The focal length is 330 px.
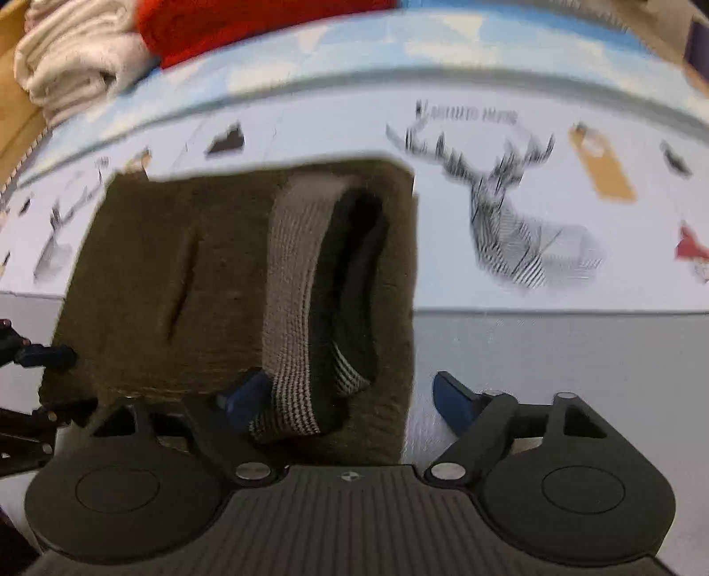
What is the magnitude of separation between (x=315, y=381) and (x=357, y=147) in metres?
0.275

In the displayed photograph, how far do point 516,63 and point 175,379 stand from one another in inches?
23.11

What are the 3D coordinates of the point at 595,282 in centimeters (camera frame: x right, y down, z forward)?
(20.5, -1.4, 22.4)

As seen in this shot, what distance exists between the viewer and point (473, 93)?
0.351 metres

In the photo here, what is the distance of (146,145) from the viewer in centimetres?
41.6

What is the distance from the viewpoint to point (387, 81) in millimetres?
383

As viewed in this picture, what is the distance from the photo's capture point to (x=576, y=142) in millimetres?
295

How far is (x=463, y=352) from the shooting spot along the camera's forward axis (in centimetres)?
22.0

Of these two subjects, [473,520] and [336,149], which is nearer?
[473,520]

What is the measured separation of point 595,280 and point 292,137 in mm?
351

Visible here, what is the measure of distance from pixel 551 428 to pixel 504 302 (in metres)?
0.179

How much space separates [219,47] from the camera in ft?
1.776

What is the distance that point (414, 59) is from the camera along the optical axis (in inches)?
15.56

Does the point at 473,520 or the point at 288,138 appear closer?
the point at 473,520

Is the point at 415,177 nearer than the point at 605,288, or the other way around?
the point at 605,288

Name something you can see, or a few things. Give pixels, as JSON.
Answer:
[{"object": "striped waistband", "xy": [293, 284]}]

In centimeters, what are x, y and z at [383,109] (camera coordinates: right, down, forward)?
(3.8, -23.0, 35.3)

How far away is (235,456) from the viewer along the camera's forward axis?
0.061 metres
